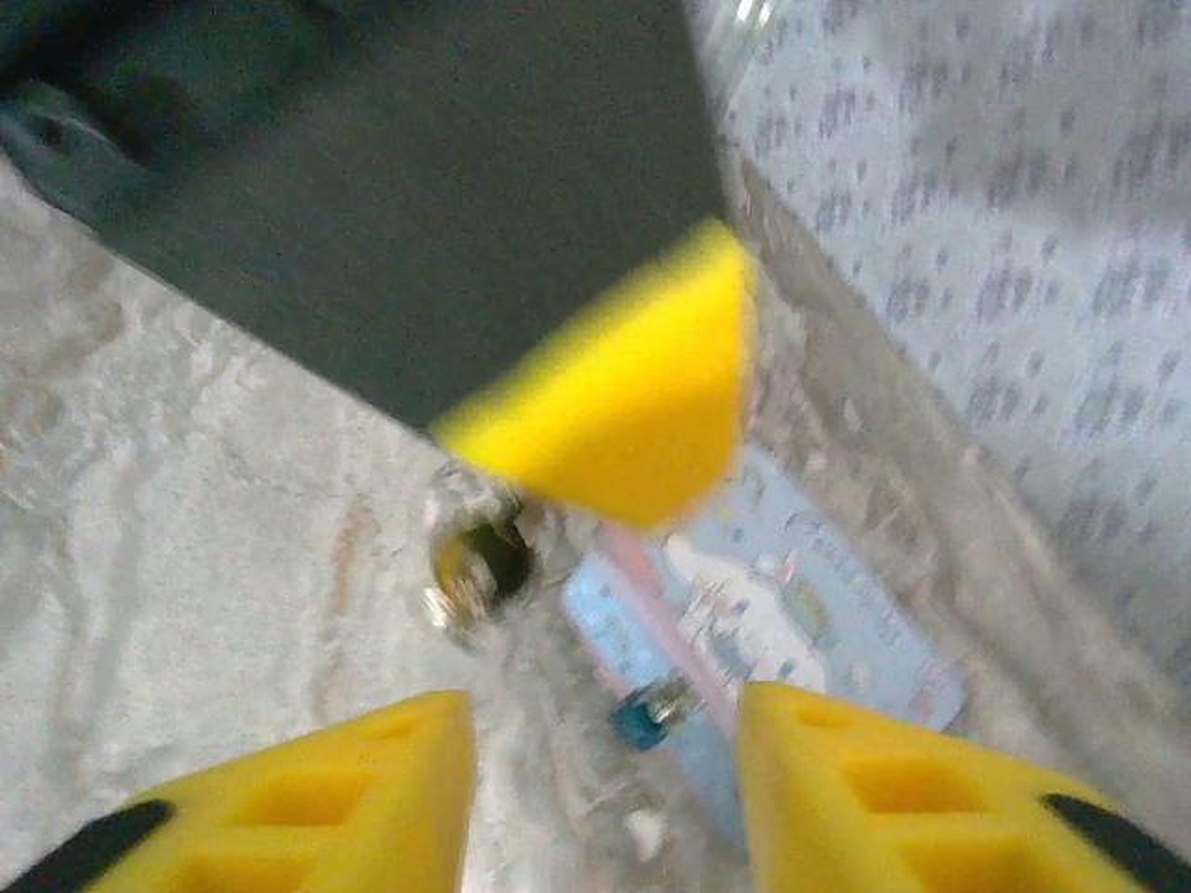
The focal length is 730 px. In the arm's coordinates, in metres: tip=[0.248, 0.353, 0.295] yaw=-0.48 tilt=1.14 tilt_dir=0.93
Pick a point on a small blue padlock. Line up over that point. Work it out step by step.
Small blue padlock: pixel (652, 713)
Spot straight below the gripper: below the picture
Gap right in the picture ~ 0.106 m
Gap up in the picture ~ 0.088 m
Picture right, in the arm's axes = (cos(yaw), sin(yaw)) = (cos(-0.48), sin(-0.48)) = (0.887, -0.462)
Picture up, in the arm's axes = (-sin(yaw), cos(yaw)) = (0.462, 0.887)
Move = gap right * picture right + gap up * picture up = 0.106 * (0.887, -0.462) + 0.088 * (0.462, 0.887) = (0.135, 0.029) m
New position = tip + move = (0.248, 0.353) + (0.135, 0.029) = (0.383, 0.382) m
Length of the move = sqrt(0.135**2 + 0.029**2) = 0.138 m
Lined up already (within 0.02 m)? 0.138 >= 0.02, so no
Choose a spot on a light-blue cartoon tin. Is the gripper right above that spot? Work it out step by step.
Light-blue cartoon tin: pixel (819, 596)
Spot straight below the gripper: below the picture
Gap right in the picture ~ 0.184 m
Gap up in the picture ~ 0.141 m
Picture right, in the arm's axes = (cos(yaw), sin(yaw)) = (cos(-0.48), sin(-0.48)) = (0.887, -0.462)
Picture up, in the arm's axes = (-sin(yaw), cos(yaw)) = (0.462, 0.887)
Move = gap right * picture right + gap up * picture up = 0.184 * (0.887, -0.462) + 0.141 * (0.462, 0.887) = (0.228, 0.040) m
New position = tip + move = (0.248, 0.353) + (0.228, 0.040) = (0.476, 0.393) m
Length of the move = sqrt(0.228**2 + 0.040**2) = 0.231 m
Lined up (within 0.02 m)? 0.231 >= 0.02, so no
